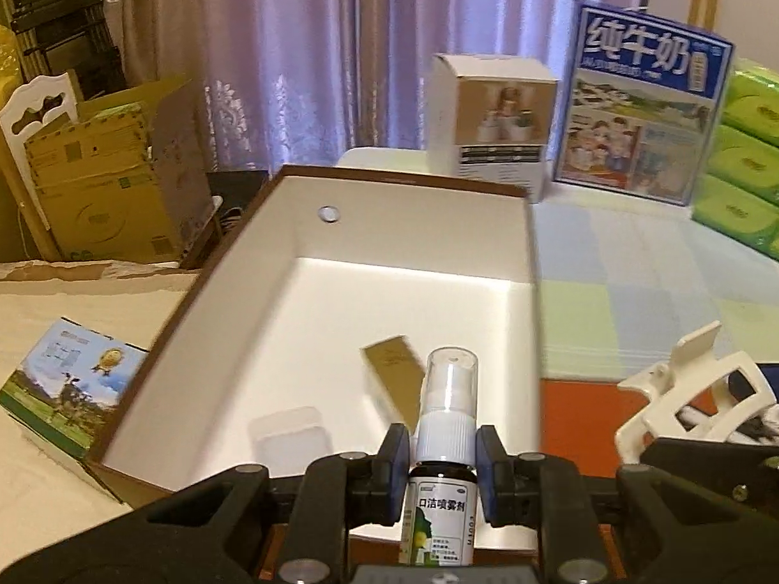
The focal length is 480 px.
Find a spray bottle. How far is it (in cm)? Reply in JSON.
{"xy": [440, 503], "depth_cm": 12.5}
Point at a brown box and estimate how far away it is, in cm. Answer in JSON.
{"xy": [121, 184], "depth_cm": 87.4}
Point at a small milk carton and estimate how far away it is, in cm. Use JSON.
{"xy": [646, 80], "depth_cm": 55.7}
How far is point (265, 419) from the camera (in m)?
0.370
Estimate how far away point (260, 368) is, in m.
0.408
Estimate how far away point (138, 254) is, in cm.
99.7
